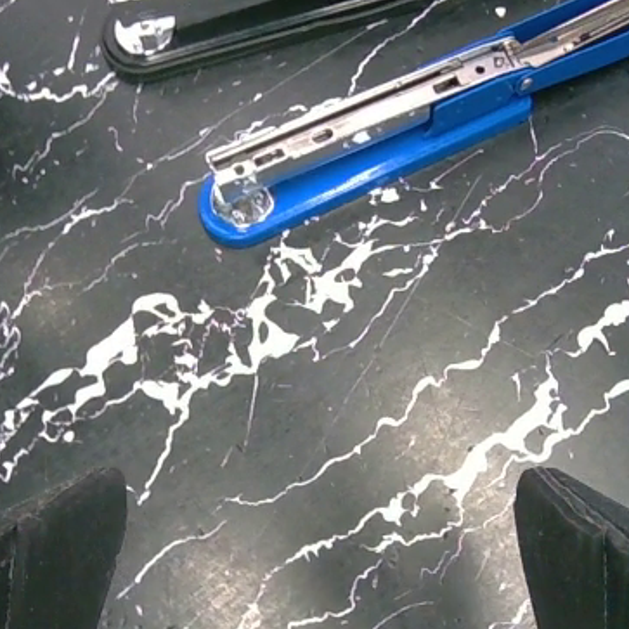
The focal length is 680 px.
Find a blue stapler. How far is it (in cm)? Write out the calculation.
Position in the image: (278, 179)
Edge pixels: (475, 44), (510, 127)
Span in pixels = √((510 − 475)² + (127 − 44)²) = 90 px
Real span ≈ 3.7 cm
Distance = focal length × real span ÷ span in pixels = 680 × 3.7 ÷ 90 = 28.0 cm
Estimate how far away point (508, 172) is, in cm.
29.8
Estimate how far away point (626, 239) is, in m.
0.29
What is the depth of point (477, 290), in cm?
29.0
